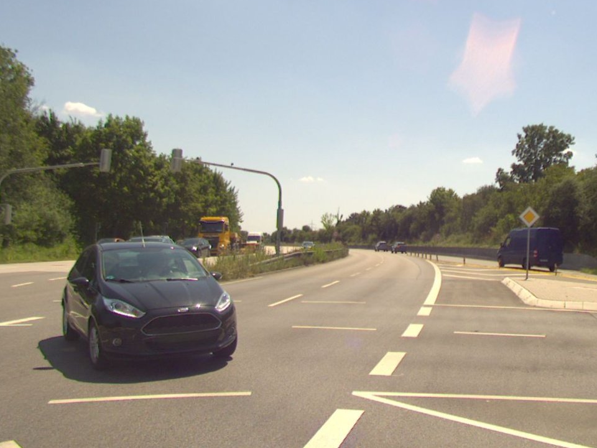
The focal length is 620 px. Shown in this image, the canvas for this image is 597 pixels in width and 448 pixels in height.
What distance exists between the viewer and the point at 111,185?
59.4 metres

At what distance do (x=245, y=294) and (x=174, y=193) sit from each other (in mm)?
44163

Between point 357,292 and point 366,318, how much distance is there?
248 inches

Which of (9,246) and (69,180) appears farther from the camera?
(69,180)

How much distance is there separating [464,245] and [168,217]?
1314 inches

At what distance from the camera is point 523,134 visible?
221 ft

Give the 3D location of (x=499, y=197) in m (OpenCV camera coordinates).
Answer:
(20.89, -2.66, 62.62)

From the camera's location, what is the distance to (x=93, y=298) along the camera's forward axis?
26.6 feet

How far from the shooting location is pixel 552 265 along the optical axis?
115ft

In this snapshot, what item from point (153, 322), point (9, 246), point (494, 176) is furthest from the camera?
point (494, 176)

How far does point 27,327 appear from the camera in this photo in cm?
1140

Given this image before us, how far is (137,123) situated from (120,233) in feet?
33.7

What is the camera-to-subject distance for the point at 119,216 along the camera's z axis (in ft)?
196

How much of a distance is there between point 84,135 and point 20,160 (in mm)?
16574

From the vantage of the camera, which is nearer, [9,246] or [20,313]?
[20,313]

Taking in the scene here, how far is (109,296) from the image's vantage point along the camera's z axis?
821cm

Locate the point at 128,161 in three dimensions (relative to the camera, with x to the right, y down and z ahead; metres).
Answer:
(-15.10, -5.48, 58.19)

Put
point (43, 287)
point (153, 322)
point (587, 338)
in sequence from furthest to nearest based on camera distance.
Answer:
point (43, 287) → point (587, 338) → point (153, 322)

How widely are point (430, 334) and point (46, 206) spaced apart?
46760 millimetres

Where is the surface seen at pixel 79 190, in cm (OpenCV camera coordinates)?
(-1877, -278, 5658)

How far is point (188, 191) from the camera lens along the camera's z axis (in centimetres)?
7151

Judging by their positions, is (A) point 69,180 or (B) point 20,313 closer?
(B) point 20,313

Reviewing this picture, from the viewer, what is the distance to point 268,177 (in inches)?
1441
